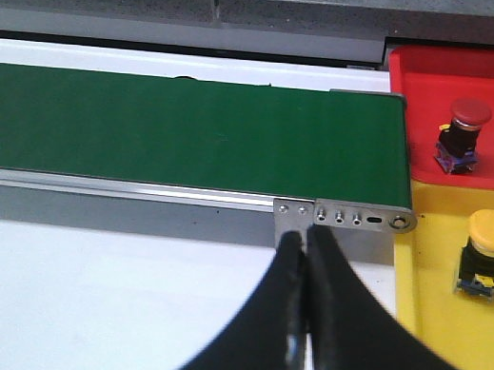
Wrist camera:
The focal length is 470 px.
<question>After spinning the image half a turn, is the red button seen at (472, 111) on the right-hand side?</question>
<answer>no</answer>
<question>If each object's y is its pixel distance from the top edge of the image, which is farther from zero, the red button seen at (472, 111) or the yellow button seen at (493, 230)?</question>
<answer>the yellow button</answer>
